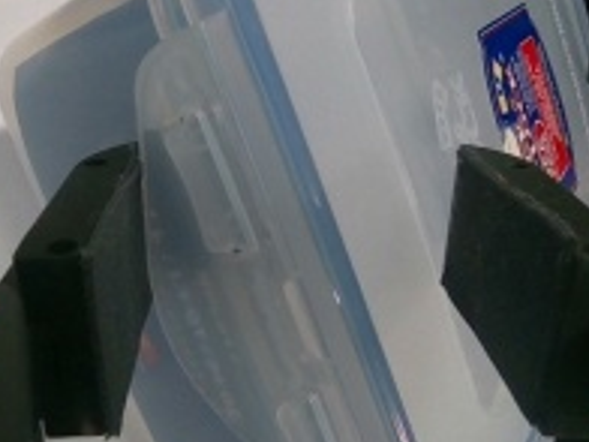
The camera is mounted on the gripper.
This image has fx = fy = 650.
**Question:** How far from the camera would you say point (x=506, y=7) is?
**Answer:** The camera is 18.3 cm from point (x=506, y=7).

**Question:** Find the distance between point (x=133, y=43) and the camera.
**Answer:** That's 10.3 cm.

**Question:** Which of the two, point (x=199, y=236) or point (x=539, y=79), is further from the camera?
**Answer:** Point (x=539, y=79) is the more distant one.

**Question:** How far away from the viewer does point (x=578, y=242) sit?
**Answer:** Approximately 7.9 cm.

